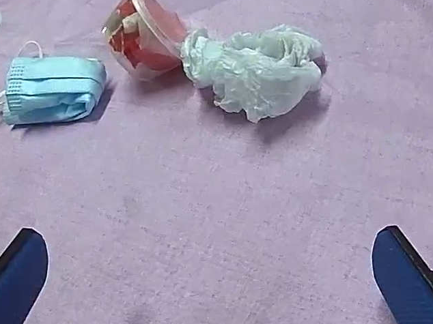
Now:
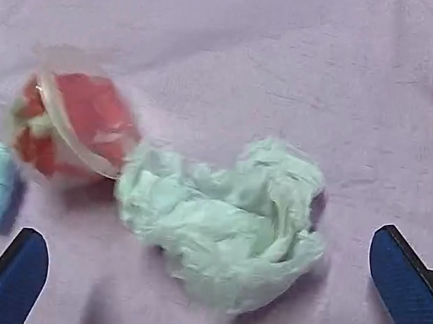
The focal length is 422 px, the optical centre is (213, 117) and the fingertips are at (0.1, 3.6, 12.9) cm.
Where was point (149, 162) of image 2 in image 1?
[202, 32]
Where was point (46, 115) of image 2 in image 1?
[136, 13]
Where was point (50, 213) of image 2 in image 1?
[131, 101]
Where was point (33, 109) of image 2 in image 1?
[126, 13]
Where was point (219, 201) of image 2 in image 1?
[249, 50]
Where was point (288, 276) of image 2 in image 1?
[296, 79]
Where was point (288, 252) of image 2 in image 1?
[294, 67]
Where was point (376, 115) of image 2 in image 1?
[363, 17]
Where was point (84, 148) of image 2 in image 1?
[160, 34]
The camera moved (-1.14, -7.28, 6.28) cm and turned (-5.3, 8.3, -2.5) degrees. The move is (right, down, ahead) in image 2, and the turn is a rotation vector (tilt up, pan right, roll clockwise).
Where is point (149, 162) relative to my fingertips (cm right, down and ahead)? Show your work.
In image 1: (202, 32)
Lens distortion: small
With the camera's turn undone = (202, 32) rotated by (5.3, -8.3, 2.5) degrees = (144, -13)
Disparity in y = -13 - 162 = -175 px
Pixels from centre = -13 - 117 = -130 px
Depth = (focal length * move down - pixels from centre * move ahead) / disparity = (422 * (-7.28) - (-130) * 6.28) / (-175) = (-3072.16 - (-816.4)) / (-175) = -2255.76 / (-175) = 12.9 cm
Right of the camera = (x - centre x) * depth / focal length = (149 - 213) * 12.9 / 422 = -2.0 cm
Down from the camera = (y - centre y) * depth / focal length = (162 - 117) * 12.9 / 422 = 1.4 cm
Offset = (right, down, depth) - fingertips = (-2.0, 1.4, 12.9) - (0.1, 3.6, 12.9) = (-2.1, -2.2, 0.0) cm
Would the fingertips close on that exact spot? no
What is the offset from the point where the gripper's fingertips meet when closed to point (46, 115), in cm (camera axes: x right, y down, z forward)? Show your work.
In image 1: (136, 13)
Lens distortion: large, but it mostly cancels out here
With the camera's turn undone = (136, 13) rotated by (5.3, -8.3, 2.5) degrees = (73, -39)
Disparity in y = -39 - 115 = -154 px
Pixels from centre = -39 - 117 = -156 px
Depth = (focal length * move down - pixels from centre * move ahead) / disparity = (422 * (-7.28) - (-156) * 6.28) / (-154) = (-3072.16 - (-979.68)) / (-154) = -2092.48 / (-154) = 13.6 cm
Right of the camera ~ -5.7 cm
Down from the camera ~ -0.1 cm
Offset = (right, down, depth) - fingertips = (-5.7, -0.1, 13.6) - (0.1, 3.6, 12.9) = (-5.8, -3.7, 0.7) cm
Would the fingertips close on that exact spot? no
